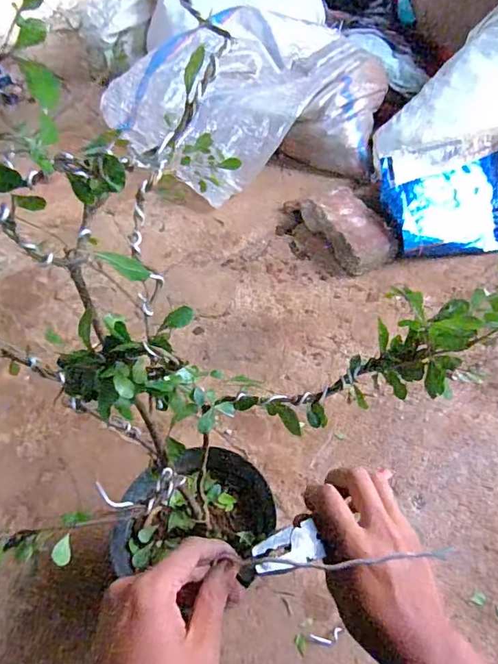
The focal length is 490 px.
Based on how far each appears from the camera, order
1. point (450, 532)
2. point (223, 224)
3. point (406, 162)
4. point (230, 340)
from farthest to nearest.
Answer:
point (223, 224)
point (406, 162)
point (230, 340)
point (450, 532)

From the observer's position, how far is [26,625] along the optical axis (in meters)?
0.593

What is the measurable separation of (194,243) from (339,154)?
38.9 cm

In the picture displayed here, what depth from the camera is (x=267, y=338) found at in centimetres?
84.5

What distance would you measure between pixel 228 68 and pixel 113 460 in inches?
34.54

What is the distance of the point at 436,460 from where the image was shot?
26.28 inches

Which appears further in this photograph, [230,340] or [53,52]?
[53,52]

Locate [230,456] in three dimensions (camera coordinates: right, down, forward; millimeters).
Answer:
(-21, 146, 576)

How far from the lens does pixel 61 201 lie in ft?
3.564

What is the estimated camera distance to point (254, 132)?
100.4 cm

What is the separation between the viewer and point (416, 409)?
716 mm

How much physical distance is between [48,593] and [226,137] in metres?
0.871

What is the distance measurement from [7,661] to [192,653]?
0.411 metres

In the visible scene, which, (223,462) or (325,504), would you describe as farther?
(223,462)

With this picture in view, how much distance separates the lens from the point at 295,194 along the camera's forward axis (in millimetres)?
1099

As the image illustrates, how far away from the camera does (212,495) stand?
56.6cm

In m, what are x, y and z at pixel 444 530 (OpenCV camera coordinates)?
(0.251, 0.253, 0.605)

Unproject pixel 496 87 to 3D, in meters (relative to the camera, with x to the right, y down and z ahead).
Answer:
(0.484, -0.479, 0.926)

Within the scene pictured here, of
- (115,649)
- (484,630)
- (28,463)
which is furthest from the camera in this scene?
(28,463)

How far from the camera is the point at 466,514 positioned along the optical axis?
0.617m

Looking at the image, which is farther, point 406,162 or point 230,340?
point 406,162

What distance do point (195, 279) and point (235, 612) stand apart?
58.0 centimetres

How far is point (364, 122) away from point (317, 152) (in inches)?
5.06
